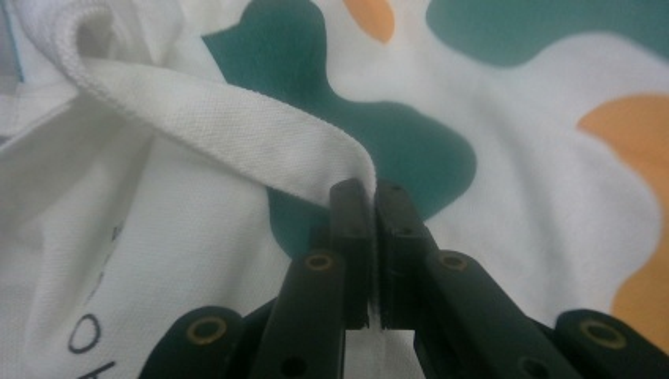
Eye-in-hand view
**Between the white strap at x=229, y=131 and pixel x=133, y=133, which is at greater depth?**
pixel x=133, y=133

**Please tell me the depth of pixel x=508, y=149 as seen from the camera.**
0.137 m

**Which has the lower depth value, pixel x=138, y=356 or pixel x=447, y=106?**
pixel x=138, y=356

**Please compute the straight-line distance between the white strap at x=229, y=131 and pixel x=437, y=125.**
0.084 m

